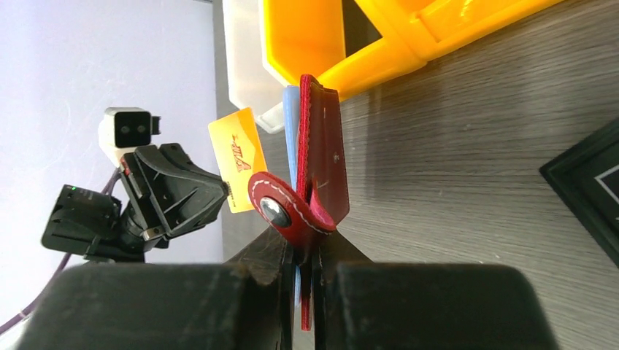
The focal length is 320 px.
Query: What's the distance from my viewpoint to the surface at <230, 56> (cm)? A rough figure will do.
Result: about 37 centimetres
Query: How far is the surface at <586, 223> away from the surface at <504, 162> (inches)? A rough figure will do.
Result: about 2 inches
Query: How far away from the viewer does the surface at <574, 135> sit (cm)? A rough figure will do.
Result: about 15 centimetres
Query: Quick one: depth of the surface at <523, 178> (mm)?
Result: about 171 millimetres
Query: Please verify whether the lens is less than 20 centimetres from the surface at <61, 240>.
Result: no
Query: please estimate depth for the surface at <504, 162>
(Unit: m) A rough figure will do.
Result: about 0.18 metres
